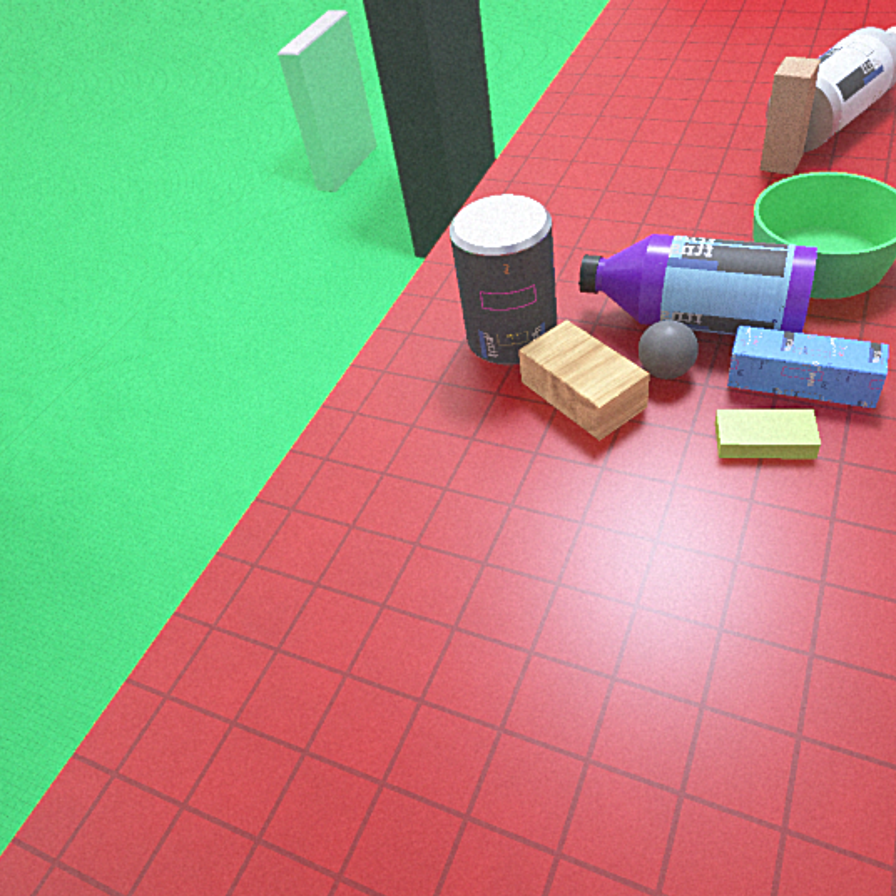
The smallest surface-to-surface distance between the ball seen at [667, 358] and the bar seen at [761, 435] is 4.2 centimeters.
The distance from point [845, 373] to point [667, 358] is 11.7 centimeters.
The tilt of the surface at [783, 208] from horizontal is 80°.
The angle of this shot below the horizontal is 47°.
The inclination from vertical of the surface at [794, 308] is 20°.
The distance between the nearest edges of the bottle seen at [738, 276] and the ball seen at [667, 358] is 0.9 centimeters.
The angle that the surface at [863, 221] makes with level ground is 77°.
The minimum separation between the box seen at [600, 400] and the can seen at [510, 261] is 0.9 centimeters.
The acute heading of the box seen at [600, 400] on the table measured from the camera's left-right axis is 53°.
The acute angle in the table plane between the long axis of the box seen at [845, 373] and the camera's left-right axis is 22°.
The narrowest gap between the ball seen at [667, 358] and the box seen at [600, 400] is 1.6 centimeters.
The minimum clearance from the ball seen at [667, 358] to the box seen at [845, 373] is 2.4 centimeters.
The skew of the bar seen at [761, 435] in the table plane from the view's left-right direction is 8°.
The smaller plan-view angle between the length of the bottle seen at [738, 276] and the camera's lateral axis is 20°.
